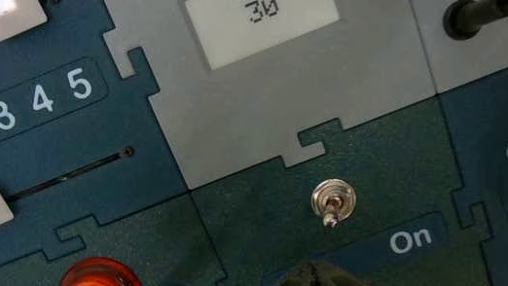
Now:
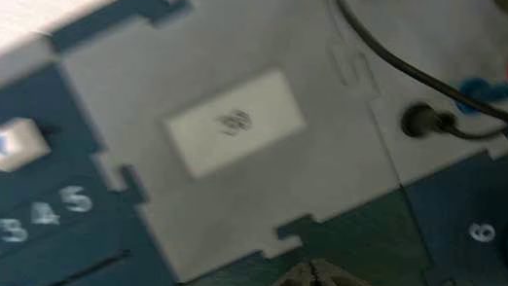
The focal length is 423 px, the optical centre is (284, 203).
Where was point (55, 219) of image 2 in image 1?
[49, 104]
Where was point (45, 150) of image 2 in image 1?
[41, 18]
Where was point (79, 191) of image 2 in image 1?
[78, 73]
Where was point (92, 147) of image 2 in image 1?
[98, 23]
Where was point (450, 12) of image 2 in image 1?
out of view
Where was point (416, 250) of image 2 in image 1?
[447, 168]
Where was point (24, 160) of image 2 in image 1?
[18, 28]
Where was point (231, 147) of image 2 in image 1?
[255, 35]
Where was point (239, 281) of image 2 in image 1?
[254, 191]
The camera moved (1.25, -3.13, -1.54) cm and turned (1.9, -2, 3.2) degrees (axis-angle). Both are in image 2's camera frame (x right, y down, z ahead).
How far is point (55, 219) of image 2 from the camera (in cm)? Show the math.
Match in image 1: (49, 104)
Lens distortion: small
With the camera's turn undone = (49, 104) rotated by (-1.9, 2, -3.2) degrees = (65, 133)
Disparity in y = 133 − 219 = -86 px
Pixels from centre = 133 − 203 = -70 px
Depth = (focal length × move down − pixels from centre × move ahead) ÷ disparity = (423 × (-3.13) − (-70) × (-1.54)) ÷ (-86) = (-1323.99 − 107.8) ÷ (-86) = -1431.79 ÷ (-86) = 16.6 cm
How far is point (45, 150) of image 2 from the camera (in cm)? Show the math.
Match in image 1: (41, 18)
Lens distortion: small
With the camera's turn undone = (41, 18) rotated by (-1.9, 2, -3.2) degrees = (54, 51)
Disparity in y = 51 − 150 = -99 px
Pixels from centre = 51 − 203 = -152 px
Depth = (focal length × move down − pixels from centre × move ahead) ÷ disparity = (423 × (-3.13) − (-152) × (-1.54)) ÷ (-99) = (-1323.99 − 234.08) ÷ (-99) = -1558.07 ÷ (-99) = 15.7 cm
